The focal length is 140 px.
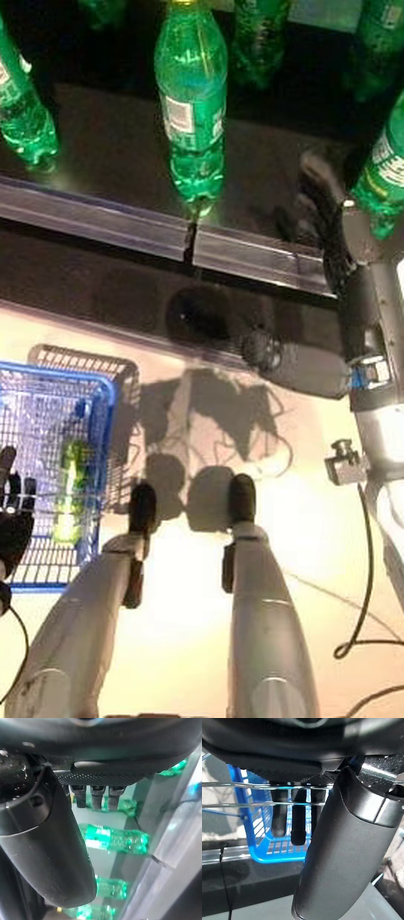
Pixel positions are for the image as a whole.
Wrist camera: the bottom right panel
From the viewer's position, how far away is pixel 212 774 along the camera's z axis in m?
0.558

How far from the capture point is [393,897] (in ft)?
3.043

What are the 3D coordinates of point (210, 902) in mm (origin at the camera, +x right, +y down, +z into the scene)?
(-413, 379, 647)

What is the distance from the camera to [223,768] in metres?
0.560

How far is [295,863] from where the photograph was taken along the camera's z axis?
69.1 cm

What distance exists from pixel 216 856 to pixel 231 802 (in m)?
0.229

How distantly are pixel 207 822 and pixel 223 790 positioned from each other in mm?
166

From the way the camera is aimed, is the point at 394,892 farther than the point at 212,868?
Yes

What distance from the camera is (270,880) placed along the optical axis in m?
0.695

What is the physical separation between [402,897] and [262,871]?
943mm

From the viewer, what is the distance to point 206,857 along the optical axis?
22.24 inches

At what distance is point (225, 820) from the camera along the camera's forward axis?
0.649 meters

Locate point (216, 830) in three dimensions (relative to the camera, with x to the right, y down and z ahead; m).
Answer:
(-0.393, 0.056, 0.657)

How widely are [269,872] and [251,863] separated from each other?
10.8 centimetres

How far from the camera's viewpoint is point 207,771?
54.9 cm

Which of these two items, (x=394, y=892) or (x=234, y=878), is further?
(x=394, y=892)

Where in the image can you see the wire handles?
(258,785)
